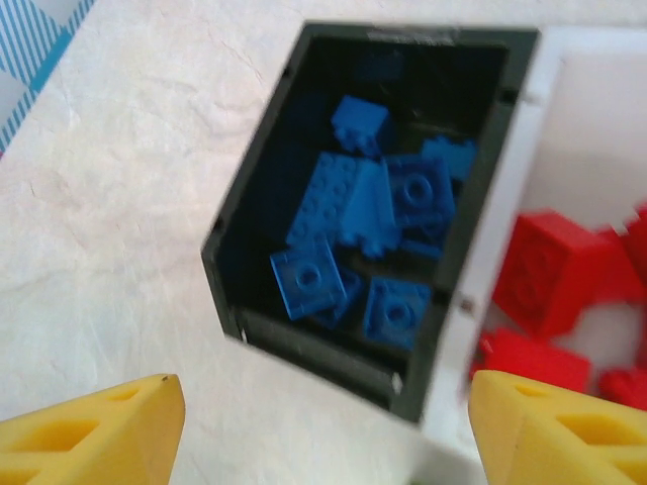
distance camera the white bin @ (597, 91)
20.4cm

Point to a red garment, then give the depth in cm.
I don't see a red garment.

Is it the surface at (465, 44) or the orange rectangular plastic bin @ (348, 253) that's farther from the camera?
I can't find the orange rectangular plastic bin in this picture.

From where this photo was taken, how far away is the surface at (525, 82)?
16.3cm

